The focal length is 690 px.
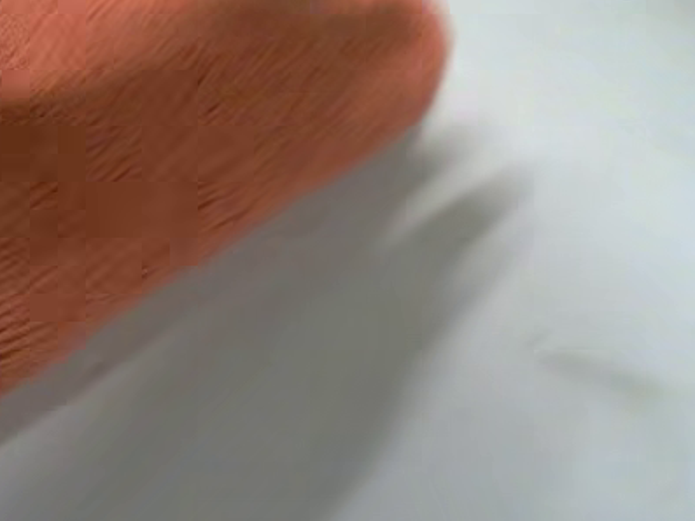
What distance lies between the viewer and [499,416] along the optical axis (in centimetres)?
17.8

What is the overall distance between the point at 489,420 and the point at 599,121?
0.595 feet

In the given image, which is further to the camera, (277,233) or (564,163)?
(564,163)

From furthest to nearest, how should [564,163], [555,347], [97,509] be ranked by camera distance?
[564,163]
[555,347]
[97,509]

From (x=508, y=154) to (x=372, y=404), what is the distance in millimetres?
130

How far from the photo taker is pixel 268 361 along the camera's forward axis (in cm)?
16.2

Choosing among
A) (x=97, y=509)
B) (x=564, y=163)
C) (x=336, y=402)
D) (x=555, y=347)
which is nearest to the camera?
(x=97, y=509)

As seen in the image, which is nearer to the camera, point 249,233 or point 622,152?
point 249,233

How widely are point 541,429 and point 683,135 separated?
214mm

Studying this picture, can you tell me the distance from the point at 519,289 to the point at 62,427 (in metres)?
0.133

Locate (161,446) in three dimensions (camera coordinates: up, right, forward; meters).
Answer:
(-0.038, -0.038, 0.141)

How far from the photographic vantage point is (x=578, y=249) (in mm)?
236

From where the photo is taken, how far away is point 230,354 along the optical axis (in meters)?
0.159

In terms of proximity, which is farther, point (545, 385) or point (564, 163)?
point (564, 163)

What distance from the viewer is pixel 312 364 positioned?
166mm

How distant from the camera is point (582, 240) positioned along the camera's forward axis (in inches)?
9.48

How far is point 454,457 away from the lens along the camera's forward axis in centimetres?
16.5

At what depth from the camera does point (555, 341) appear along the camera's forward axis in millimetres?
203

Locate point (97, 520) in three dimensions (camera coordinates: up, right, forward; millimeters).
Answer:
(-48, -47, 129)

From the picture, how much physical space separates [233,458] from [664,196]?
21.6 centimetres

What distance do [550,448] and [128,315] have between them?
108 millimetres

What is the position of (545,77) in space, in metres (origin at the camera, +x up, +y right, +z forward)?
(0.084, 0.090, 0.314)

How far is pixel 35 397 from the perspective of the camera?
141 mm
